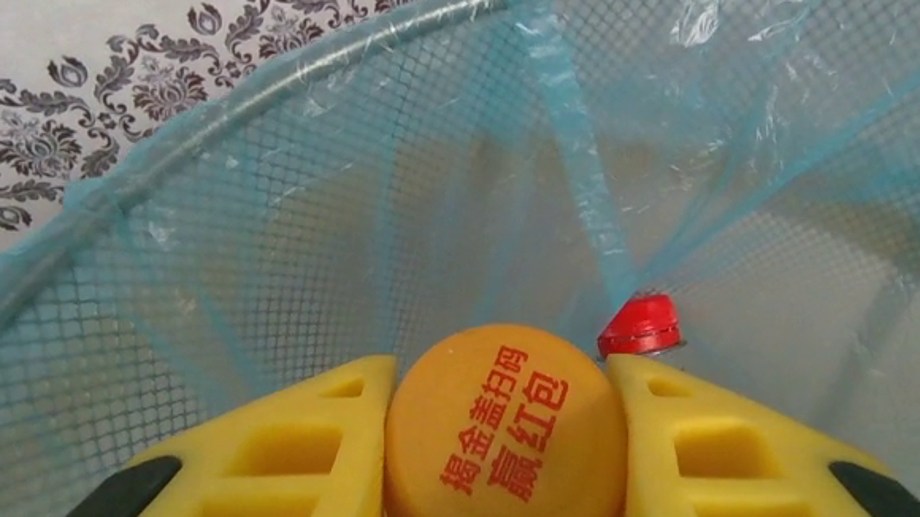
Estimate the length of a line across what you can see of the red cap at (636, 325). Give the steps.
Physical size ≈ 2.6 cm
Edges: (603, 330), (677, 320)
Size in pixels = √((677 − 603)² + (330 − 320)²) = 75 px
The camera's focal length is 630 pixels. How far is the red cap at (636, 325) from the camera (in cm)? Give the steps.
Distance = focal length × physical size ÷ size in pixels = 630 × 2.6 ÷ 75 = 21.8 cm
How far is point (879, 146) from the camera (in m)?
0.163
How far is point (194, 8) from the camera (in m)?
0.271
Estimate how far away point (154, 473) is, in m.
0.061
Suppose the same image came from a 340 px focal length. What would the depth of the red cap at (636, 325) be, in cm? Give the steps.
Distance = focal length × physical size ÷ size in pixels = 340 × 2.6 ÷ 75 = 11.8 cm
